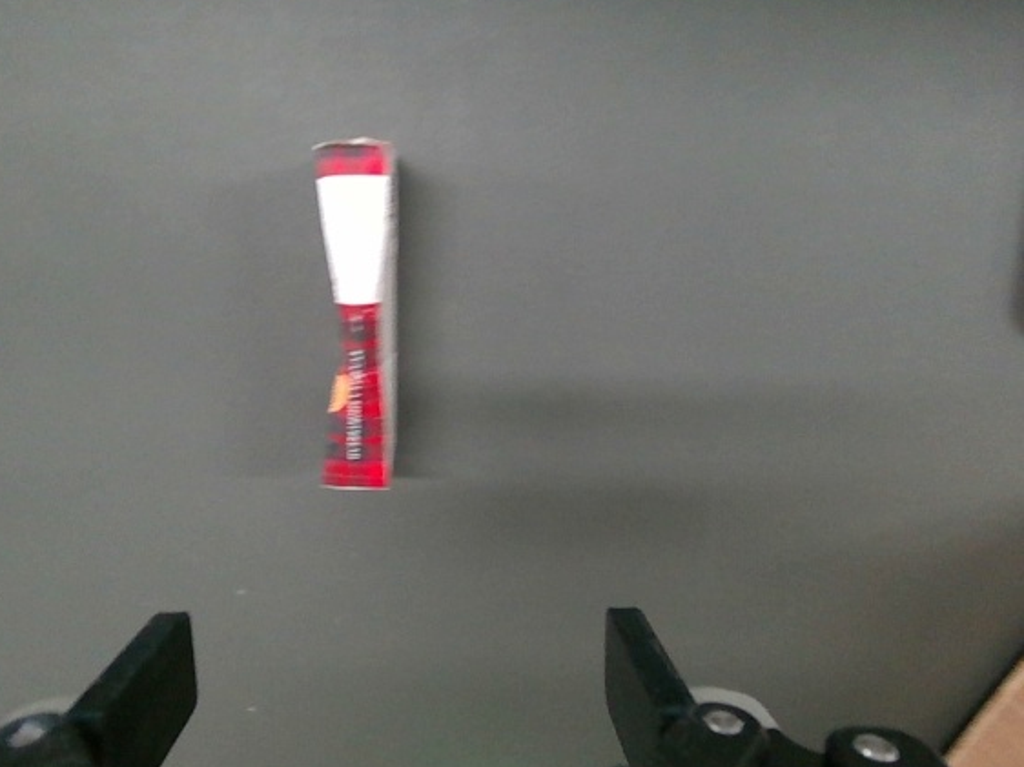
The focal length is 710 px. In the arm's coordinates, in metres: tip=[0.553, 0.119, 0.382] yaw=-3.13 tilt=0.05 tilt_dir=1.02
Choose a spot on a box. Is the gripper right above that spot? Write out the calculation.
Box: pixel (356, 319)
Going straight down, the gripper lands at: (440, 356)
Error right in the image ≈ -0.047 m
Error up in the image ≈ 0.040 m
Image right, in the arm's axes = (cos(yaw), sin(yaw)) = (cos(-3.13), sin(-3.13)) = (-1.000, -0.012)
Image up, in the arm's axes = (-sin(yaw), cos(yaw)) = (0.012, -1.000)
Move = error right × image right + error up × image up = -0.047 × (-1.000, -0.012) + 0.040 × (0.012, -1.000) = (0.047, -0.039) m
Target = tip + move = (0.553, 0.119) + (0.047, -0.039) = (0.600, 0.080) m
Distance to move = √(0.047² + (-0.039)²) = 0.061 m
Lined up (within 0.02 m)? 0.061 ≥ 0.02, so no
